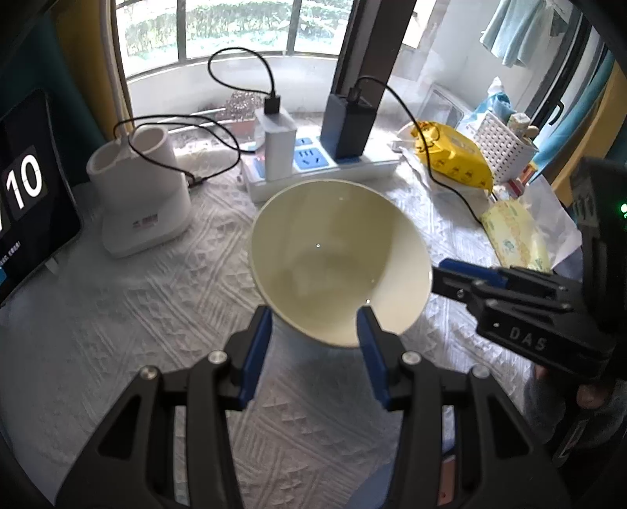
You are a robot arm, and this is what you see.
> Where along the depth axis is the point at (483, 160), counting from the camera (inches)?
10.4
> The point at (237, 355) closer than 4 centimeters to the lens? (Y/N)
N
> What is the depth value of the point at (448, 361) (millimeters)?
178
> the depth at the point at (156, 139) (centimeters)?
16.9
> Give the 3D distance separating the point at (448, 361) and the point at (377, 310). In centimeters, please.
9.6
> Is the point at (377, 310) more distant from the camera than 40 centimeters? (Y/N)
N
